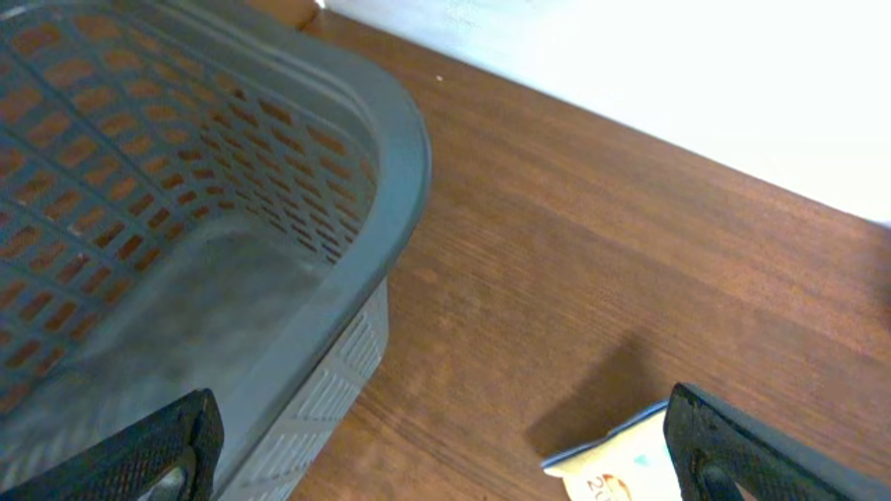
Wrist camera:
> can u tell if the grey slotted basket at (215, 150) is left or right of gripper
left
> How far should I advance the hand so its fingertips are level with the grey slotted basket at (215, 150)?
about 29 cm
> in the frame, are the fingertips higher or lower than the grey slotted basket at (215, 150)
lower
